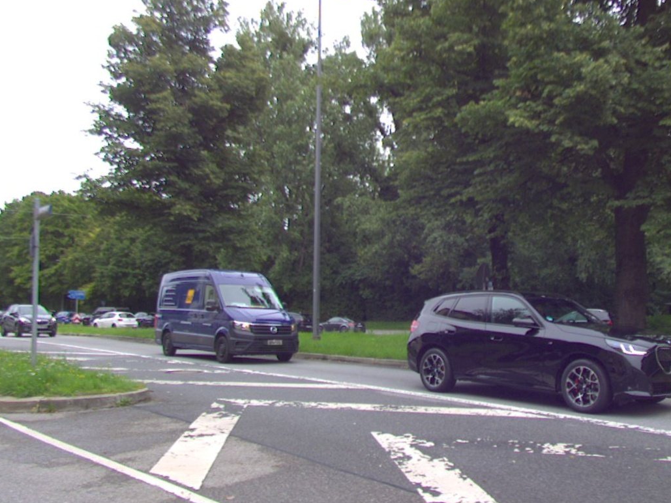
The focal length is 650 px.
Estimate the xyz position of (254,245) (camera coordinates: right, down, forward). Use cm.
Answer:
(-359, -26, 3045)

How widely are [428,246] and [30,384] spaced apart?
4059cm

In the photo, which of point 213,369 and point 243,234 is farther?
point 243,234

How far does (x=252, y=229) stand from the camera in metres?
32.3

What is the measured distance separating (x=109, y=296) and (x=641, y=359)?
8129 centimetres

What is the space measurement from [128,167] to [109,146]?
118 centimetres

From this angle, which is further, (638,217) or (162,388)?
(638,217)

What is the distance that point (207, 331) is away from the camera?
18.1m

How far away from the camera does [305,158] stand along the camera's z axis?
186 ft

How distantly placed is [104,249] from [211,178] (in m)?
58.6

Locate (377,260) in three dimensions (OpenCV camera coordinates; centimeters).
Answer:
(328, 67, 5064)

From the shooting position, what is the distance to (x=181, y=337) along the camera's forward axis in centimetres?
1957

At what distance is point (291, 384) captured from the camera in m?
12.0

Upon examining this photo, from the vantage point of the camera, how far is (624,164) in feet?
53.6

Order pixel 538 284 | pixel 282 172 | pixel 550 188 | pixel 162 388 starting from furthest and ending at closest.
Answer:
1. pixel 282 172
2. pixel 538 284
3. pixel 550 188
4. pixel 162 388

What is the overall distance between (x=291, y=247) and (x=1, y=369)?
5406 cm

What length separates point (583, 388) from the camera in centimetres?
827

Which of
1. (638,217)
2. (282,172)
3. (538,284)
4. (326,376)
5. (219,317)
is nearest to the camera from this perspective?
(326,376)

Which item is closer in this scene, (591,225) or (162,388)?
(162,388)

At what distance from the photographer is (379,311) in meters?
59.0

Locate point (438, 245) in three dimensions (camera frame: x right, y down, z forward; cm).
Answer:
(709, -37, 4429)

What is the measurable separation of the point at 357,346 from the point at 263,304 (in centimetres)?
393

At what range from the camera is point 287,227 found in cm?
6501
